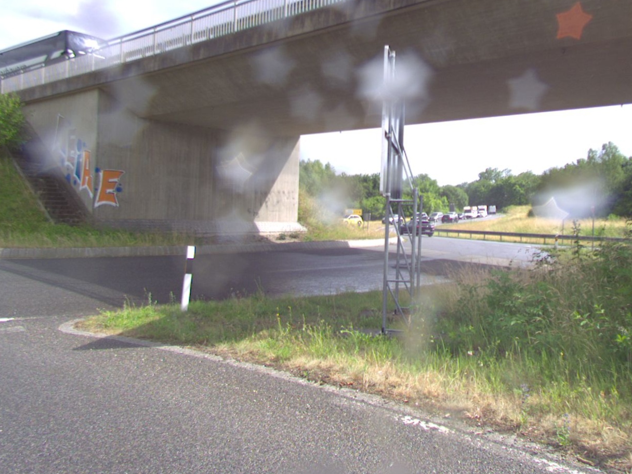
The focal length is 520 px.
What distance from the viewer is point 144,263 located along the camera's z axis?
15.0 meters

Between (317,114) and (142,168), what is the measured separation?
8.07m

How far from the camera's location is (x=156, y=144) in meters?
23.4

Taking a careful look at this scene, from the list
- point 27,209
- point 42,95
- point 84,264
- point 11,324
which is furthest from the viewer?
point 42,95

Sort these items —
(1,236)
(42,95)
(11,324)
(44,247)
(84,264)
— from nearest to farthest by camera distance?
(11,324), (84,264), (44,247), (1,236), (42,95)

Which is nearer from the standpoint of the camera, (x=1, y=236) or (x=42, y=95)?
(x=1, y=236)

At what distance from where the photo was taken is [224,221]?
86.2 feet

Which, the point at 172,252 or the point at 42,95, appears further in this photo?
the point at 42,95

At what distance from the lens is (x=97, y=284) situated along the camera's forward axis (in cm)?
1121

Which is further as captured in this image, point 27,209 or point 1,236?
point 27,209

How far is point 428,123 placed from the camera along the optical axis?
71.7 feet

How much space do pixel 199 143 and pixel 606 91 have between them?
690 inches

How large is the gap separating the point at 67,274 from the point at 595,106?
17057mm

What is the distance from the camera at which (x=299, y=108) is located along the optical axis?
755 inches

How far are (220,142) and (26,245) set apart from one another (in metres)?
10.6

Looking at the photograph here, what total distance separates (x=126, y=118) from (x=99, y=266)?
32.9ft

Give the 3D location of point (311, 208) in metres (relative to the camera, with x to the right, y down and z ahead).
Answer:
(-0.20, -1.64, 31.08)

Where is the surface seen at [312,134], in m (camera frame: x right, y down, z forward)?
(-0.14, -5.05, 26.19)

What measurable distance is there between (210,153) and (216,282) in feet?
48.0

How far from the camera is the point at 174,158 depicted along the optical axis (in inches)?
949

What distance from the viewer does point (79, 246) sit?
1680 cm

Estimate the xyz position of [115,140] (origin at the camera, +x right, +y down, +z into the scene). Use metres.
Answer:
(-8.09, -3.84, 22.06)

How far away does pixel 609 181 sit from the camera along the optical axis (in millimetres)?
68455
